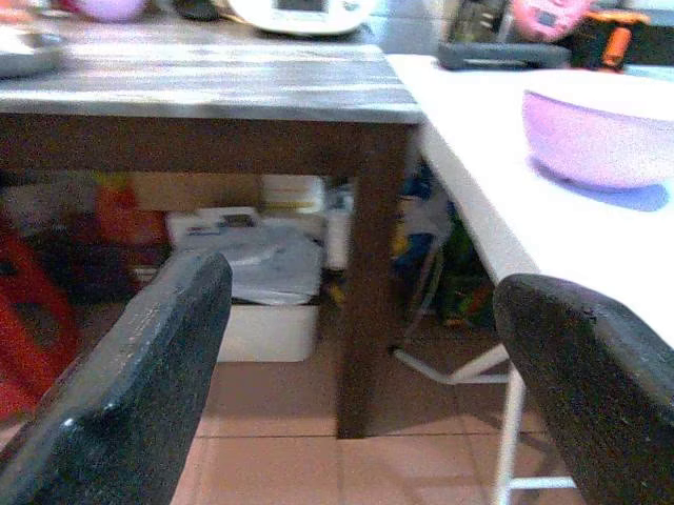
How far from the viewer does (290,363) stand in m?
1.038

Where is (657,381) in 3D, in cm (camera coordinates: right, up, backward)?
(4.4, -1.8, -6.0)

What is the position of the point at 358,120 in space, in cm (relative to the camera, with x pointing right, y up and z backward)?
(1.8, 14.3, -46.3)

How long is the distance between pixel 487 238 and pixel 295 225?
772 millimetres

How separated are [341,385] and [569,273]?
0.624 meters

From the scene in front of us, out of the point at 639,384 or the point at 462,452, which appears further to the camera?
the point at 462,452

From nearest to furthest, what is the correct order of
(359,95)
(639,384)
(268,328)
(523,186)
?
1. (639,384)
2. (523,186)
3. (359,95)
4. (268,328)

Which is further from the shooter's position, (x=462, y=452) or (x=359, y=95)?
(x=462, y=452)

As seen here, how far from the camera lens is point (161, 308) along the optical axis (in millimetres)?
71

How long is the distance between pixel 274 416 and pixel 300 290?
0.932 feet

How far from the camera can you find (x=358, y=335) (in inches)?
27.81

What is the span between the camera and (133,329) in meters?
0.066

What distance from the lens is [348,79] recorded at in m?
0.549

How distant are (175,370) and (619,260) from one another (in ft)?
0.798

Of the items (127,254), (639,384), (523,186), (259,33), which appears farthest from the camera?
(127,254)

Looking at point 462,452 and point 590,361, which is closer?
point 590,361

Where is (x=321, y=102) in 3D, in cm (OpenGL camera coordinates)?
(-2.2, 16.1, -46.0)

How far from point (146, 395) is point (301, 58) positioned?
657mm

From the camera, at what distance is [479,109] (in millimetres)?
480

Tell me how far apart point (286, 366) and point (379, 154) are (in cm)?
68.1

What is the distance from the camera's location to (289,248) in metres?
0.973

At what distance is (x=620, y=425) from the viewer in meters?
0.064

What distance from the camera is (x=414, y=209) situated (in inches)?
33.85
